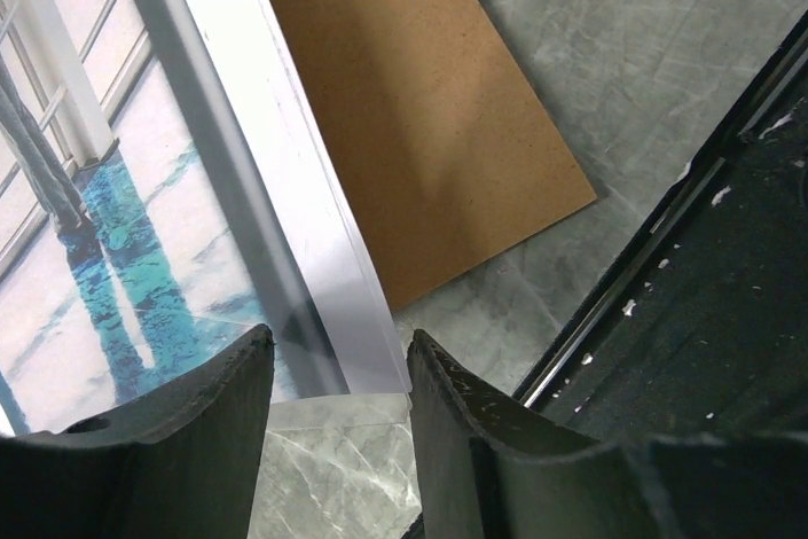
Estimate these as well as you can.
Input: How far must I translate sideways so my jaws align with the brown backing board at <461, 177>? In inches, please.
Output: right by 1.4
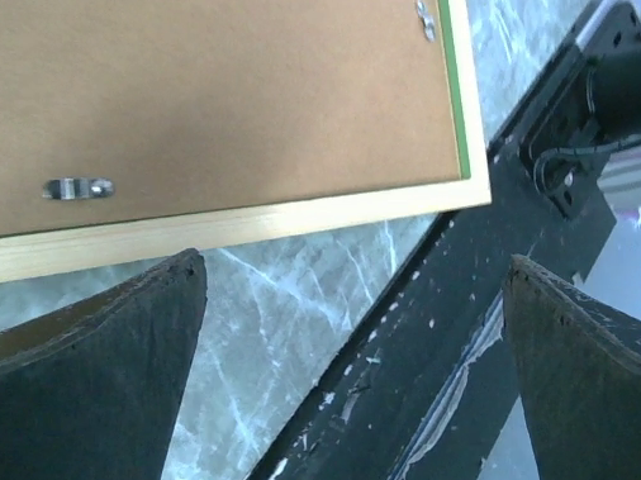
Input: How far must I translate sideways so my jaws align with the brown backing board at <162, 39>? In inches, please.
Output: left by 3.3
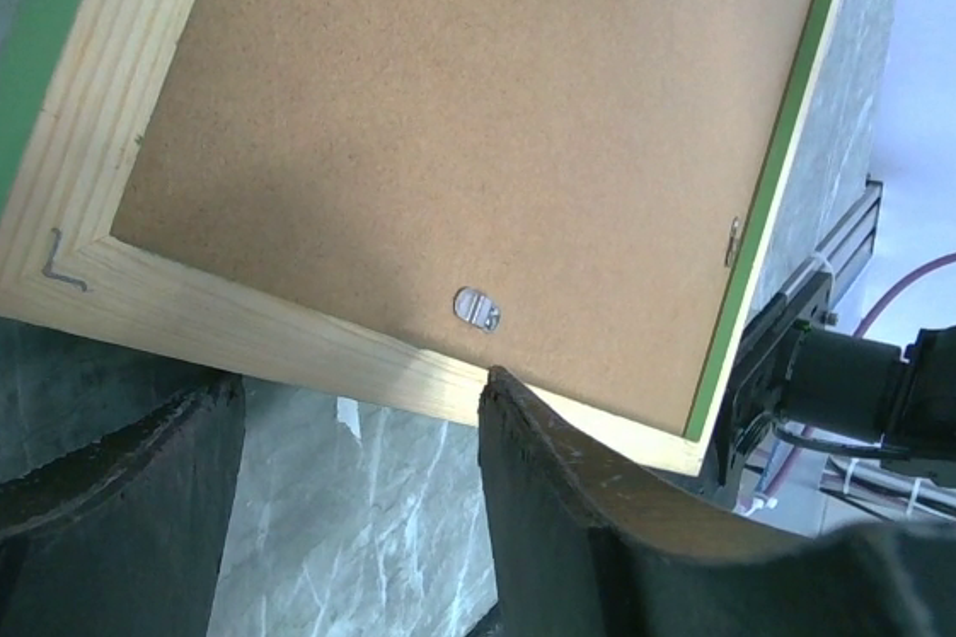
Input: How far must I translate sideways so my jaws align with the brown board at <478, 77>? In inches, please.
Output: right by 1.0
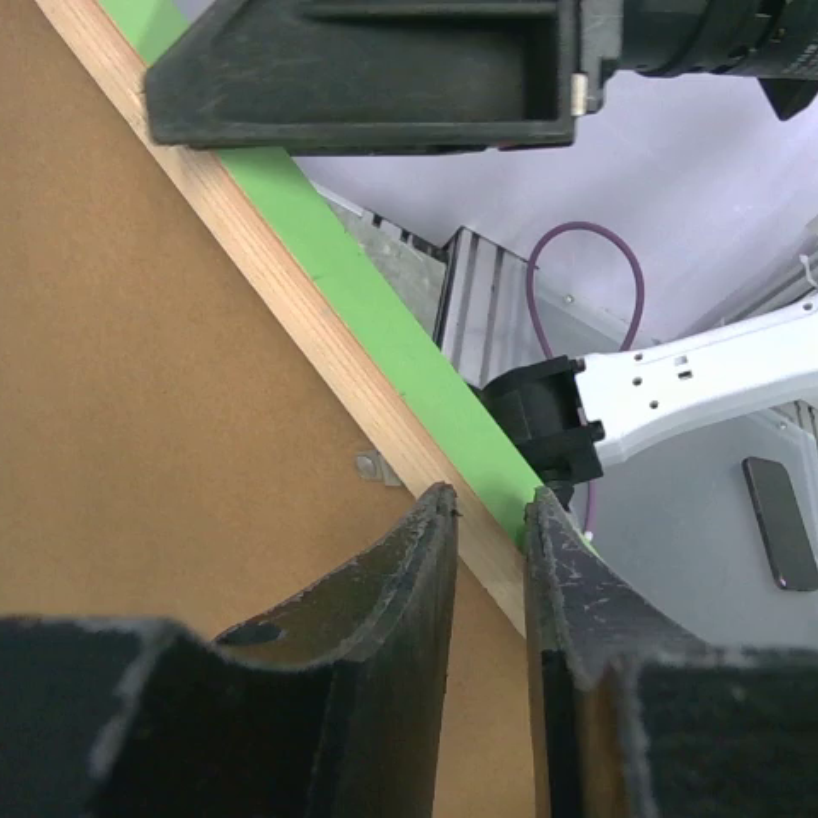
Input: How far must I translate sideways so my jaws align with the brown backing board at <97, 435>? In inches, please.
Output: left by 5.0
